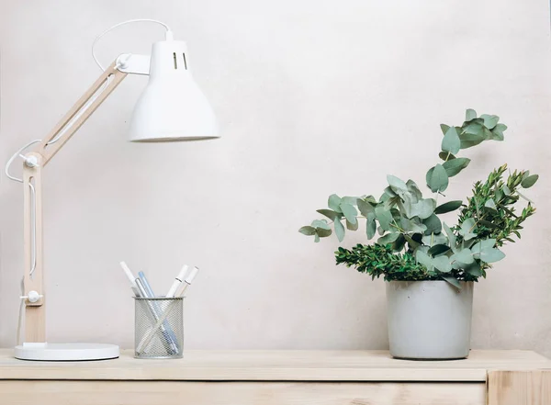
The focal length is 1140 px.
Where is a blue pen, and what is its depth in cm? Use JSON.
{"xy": [158, 314], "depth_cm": 179.7}
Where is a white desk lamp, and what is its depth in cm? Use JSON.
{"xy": [149, 124], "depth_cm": 174.5}
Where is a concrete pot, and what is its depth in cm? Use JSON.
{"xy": [429, 320], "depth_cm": 173.6}
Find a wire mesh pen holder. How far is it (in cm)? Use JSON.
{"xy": [159, 328], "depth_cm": 178.6}
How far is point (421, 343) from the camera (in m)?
1.74
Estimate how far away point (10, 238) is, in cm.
205.6
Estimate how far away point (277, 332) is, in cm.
200.2
